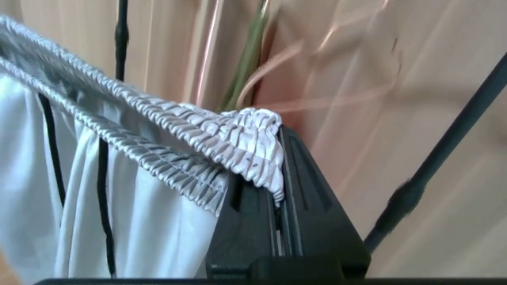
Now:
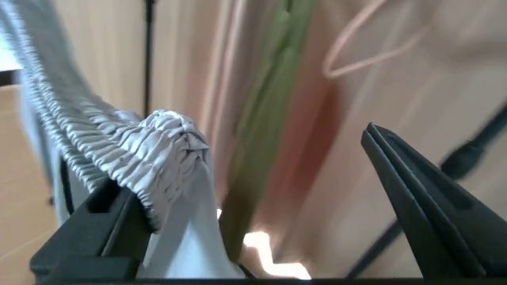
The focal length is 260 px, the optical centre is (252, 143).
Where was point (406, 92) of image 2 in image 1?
[361, 130]
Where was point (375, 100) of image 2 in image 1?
[334, 137]
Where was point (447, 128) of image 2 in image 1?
[398, 163]
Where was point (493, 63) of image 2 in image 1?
[429, 109]
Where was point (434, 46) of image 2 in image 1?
[381, 91]
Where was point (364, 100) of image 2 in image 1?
[325, 137]
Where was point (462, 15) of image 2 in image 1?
[401, 67]
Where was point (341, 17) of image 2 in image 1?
[300, 62]
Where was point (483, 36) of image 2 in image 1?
[419, 86]
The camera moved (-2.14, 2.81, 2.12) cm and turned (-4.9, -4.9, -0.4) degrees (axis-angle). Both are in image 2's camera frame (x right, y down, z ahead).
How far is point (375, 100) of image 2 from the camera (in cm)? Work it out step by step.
In image 1: (334, 137)
Lens distortion: small
Corrected for the turn = (334, 137) rotated by (4.9, 4.9, 0.4) degrees = (360, 115)
Parallax in x = 360 - 375 = -15 px
Pixels from centre = 360 - 252 = 108 px
Depth = (focal length · move right - pixels from centre · move ahead) / parallax = (260 · (-2.14) - 108 · 2.12) / (-15) = (-556.4 - 228.96) / (-15) = -785.36 / (-15) = 52.4 cm
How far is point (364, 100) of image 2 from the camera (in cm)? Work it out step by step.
In image 1: (325, 137)
Lens distortion: small
Corrected for the turn = (325, 137) rotated by (4.9, 4.9, 0.4) degrees = (350, 115)
Parallax in y = 115 - 100 = 15 px
Pixels from centre = 115 - 143 = -28 px
Depth = (focal length · move down - pixels from centre · move ahead) / parallax = (260 · 2.81 - (-28) · 2.12) / 15 = (730.6 - (-59.36)) / 15 = 789.96 / 15 = 52.7 cm
